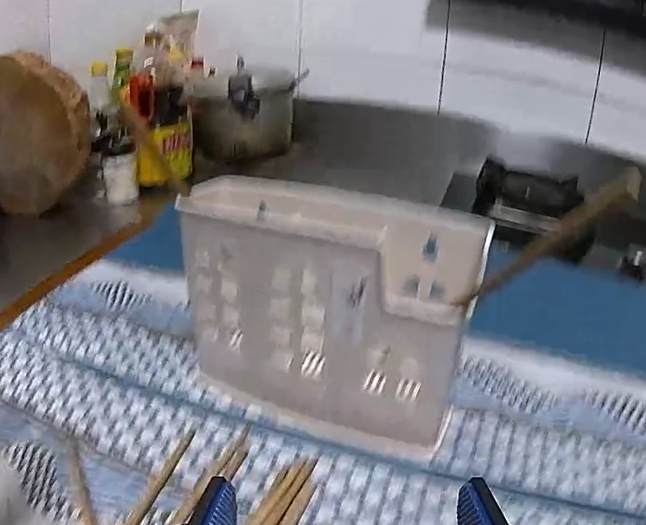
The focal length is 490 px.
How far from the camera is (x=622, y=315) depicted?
45.2 centimetres

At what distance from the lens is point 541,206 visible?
0.745m

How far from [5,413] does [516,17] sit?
1.078 m

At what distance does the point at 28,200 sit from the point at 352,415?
0.750 metres

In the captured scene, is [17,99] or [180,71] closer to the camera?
[17,99]

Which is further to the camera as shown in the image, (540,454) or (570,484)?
(540,454)

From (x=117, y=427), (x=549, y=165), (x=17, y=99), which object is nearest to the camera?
(x=117, y=427)

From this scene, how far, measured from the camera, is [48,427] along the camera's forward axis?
1.046 feet

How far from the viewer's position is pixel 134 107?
80.2 centimetres

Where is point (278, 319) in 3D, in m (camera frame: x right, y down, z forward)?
(-0.028, 0.035, 0.301)

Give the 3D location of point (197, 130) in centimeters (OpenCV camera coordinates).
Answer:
(-26.4, -28.9, 100.2)

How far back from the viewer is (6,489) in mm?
264

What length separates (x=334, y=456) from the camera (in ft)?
0.999

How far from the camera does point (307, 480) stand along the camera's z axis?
11.31 inches

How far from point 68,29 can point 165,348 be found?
0.772 m

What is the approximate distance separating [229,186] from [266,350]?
123mm

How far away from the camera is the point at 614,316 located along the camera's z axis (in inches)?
17.76

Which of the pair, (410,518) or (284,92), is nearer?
(410,518)

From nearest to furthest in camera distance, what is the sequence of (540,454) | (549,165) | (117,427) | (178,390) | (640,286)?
(540,454), (117,427), (178,390), (640,286), (549,165)

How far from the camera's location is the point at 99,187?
33.35 inches

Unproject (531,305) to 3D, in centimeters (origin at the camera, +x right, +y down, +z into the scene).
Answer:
(21.5, 3.8, 47.2)

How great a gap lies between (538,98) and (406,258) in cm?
83.1

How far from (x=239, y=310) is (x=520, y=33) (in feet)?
3.001
